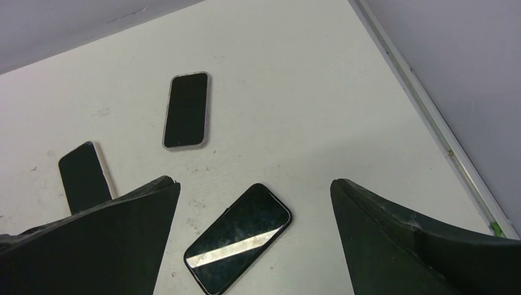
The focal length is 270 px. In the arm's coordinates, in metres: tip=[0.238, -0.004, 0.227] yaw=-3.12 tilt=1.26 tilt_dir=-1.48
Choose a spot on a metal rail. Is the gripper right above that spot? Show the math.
Metal rail: pixel (429, 117)
Where the gripper would land: (288, 223)
Gap right in the picture ~ 0.214 m
Gap up in the picture ~ 0.150 m
Picture right, in the arm's axes = (cos(yaw), sin(yaw)) = (cos(-3.12), sin(-3.12)) = (-1.000, -0.022)
Picture up, in the arm's axes = (-sin(yaw), cos(yaw)) = (0.022, -1.000)
Move = gap right * picture right + gap up * picture up = 0.214 * (-1.000, -0.022) + 0.150 * (0.022, -1.000) = (-0.211, -0.155) m
Goal = tip + move = (0.238, -0.004) + (-0.211, -0.155) = (0.027, -0.159) m
Distance to move = sqrt((-0.211)**2 + (-0.155)**2) = 0.262 m
Lined up (within 0.02 m)? 0.262 >= 0.02, so no
